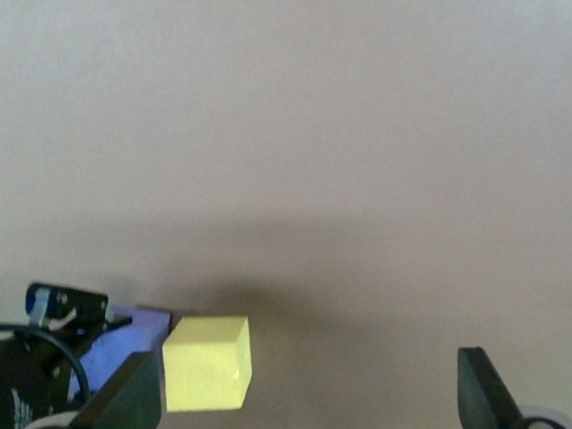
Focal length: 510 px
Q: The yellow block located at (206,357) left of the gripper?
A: yep
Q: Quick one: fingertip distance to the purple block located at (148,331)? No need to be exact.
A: roughly 31 cm
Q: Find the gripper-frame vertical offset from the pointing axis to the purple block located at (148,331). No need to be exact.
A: 11 cm down
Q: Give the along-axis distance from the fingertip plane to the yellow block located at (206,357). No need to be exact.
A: roughly 22 cm
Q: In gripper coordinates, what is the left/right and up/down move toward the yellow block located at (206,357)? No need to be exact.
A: 9 cm left and 12 cm down
